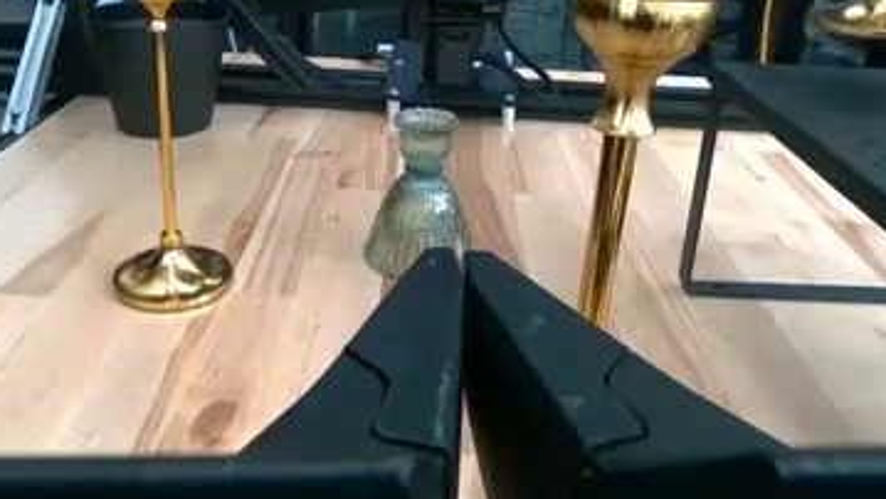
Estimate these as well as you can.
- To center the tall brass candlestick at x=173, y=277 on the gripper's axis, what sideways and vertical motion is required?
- 0.137 meters to the left, 0.173 meters down
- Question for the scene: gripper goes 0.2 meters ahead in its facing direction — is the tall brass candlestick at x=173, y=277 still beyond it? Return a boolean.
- True
